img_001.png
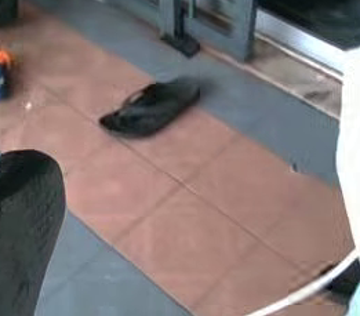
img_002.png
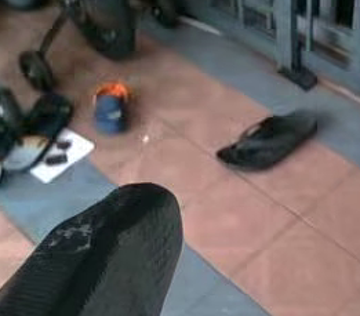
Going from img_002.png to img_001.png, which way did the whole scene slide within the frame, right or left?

Left

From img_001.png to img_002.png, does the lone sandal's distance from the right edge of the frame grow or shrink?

Shrink

